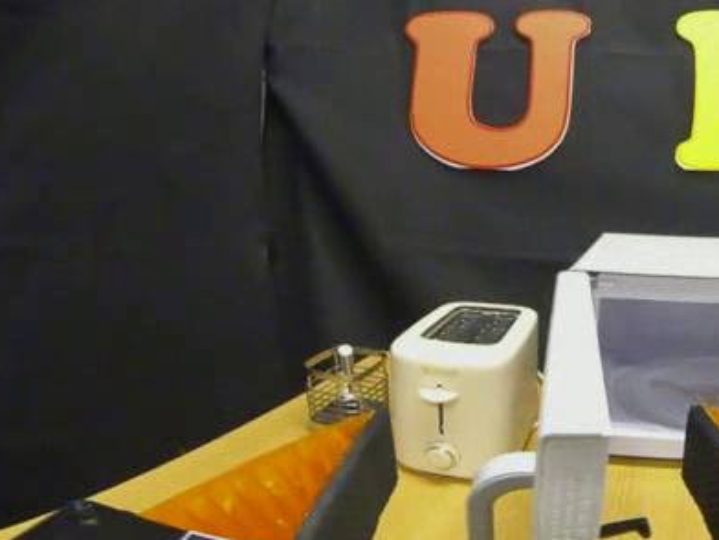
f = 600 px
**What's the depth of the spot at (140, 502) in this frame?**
0.529 metres

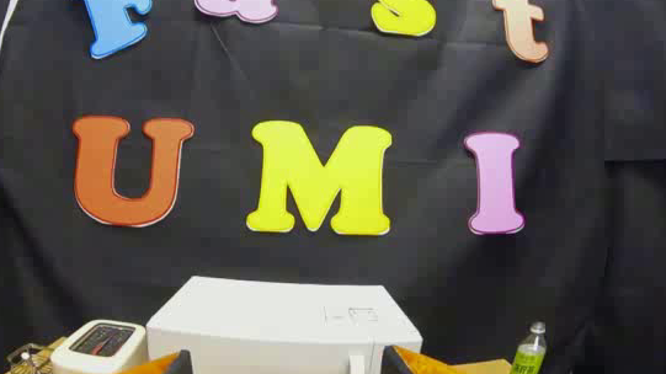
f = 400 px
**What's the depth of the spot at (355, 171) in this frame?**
0.996 metres

